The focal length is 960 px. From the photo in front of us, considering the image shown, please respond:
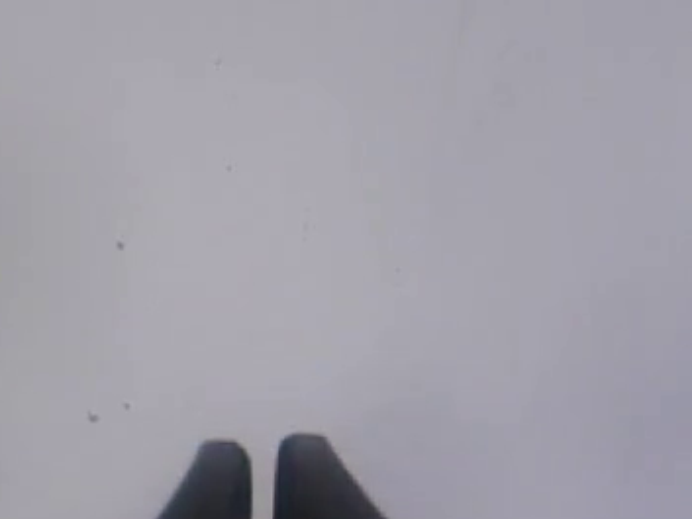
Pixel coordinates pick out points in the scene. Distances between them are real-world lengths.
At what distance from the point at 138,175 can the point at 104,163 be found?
25mm

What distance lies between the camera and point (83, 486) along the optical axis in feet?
2.317

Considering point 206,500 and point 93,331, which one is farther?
point 93,331

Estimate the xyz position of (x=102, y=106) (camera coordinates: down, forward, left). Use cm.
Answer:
(-11.0, 68.6, 17.5)

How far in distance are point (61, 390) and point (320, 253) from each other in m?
0.217

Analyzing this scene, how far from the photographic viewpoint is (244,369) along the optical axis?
2.349 ft

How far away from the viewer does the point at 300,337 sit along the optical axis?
2.359ft

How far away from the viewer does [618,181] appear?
74.4 cm

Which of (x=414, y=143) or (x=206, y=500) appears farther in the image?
(x=414, y=143)

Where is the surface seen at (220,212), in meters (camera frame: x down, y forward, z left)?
(-0.035, 0.703, 0.092)

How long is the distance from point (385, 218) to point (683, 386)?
0.266 metres

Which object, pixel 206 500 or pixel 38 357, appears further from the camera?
pixel 38 357

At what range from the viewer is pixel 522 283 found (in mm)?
739

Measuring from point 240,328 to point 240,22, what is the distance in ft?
0.728

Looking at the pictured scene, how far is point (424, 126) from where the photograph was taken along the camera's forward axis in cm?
72.0

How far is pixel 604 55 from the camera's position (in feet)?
2.401

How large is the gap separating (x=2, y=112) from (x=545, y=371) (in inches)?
17.55

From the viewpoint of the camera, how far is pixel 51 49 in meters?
0.677

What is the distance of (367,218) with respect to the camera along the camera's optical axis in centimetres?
71.9

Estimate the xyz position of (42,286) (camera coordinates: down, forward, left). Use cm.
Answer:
(2.0, 69.1, 22.2)

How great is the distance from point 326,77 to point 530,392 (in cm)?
28.4
